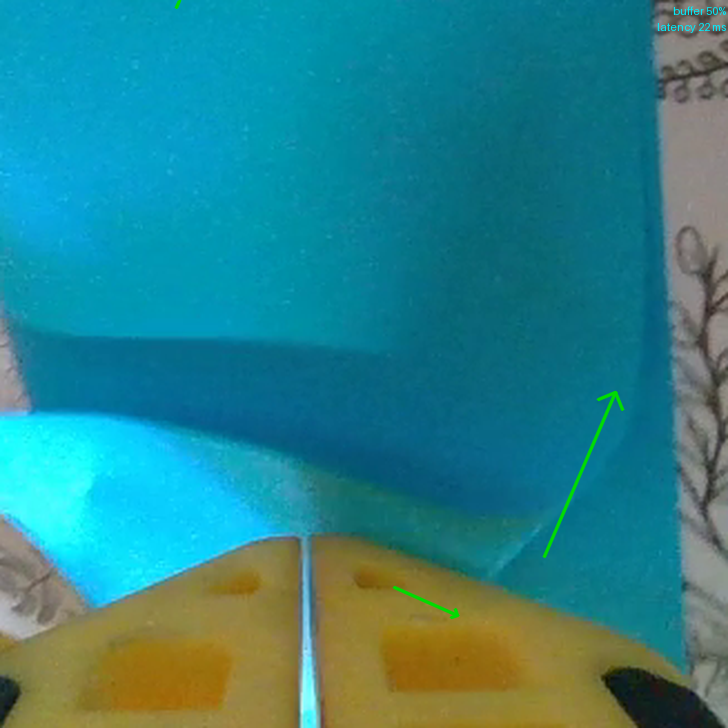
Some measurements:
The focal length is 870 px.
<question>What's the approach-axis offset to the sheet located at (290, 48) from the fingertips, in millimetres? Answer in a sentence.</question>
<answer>The sheet located at (290, 48) is 13 mm ahead.</answer>
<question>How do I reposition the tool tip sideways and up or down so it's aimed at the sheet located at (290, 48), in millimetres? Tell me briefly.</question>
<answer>Approximately 2 mm left and 54 mm up.</answer>
